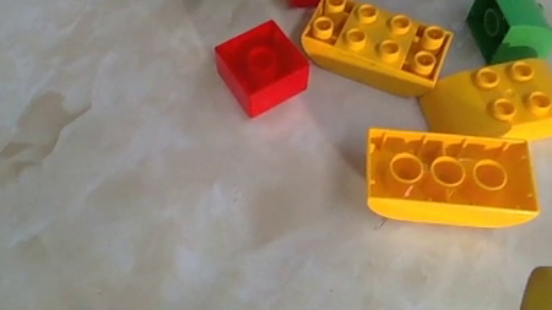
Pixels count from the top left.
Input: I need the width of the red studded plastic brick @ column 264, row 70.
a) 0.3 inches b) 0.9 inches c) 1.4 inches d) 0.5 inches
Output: c) 1.4 inches
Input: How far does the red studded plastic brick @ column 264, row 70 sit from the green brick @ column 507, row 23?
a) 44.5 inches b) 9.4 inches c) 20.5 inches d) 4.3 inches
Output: d) 4.3 inches
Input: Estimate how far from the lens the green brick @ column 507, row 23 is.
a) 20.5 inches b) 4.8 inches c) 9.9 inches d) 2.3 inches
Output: c) 9.9 inches
